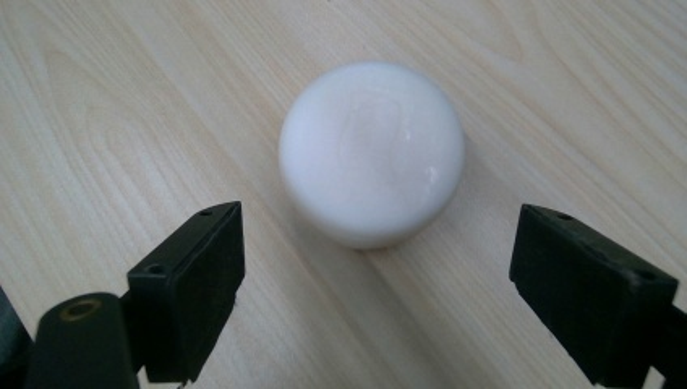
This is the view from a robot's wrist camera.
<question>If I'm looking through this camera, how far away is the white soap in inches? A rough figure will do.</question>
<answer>5</answer>
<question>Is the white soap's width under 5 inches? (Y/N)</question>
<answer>Y.</answer>
